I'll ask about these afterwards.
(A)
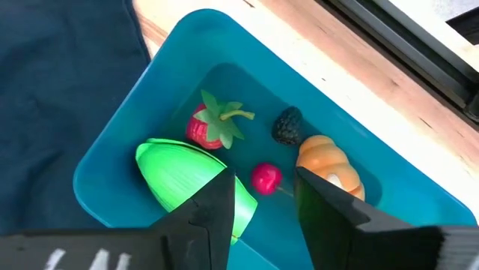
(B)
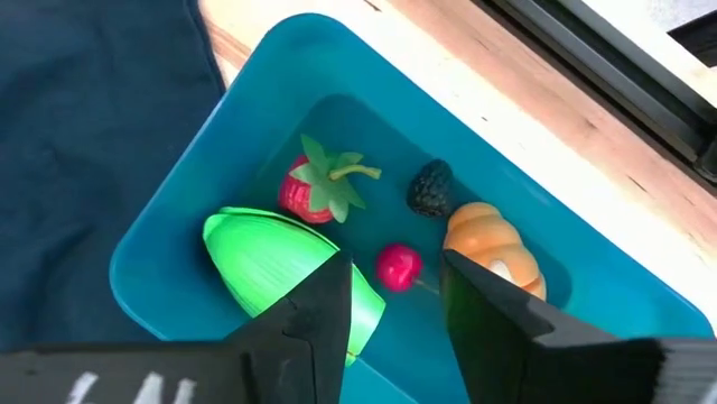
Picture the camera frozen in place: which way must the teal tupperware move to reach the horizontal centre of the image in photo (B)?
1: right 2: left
1: right
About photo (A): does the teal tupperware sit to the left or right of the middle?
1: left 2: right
1: left
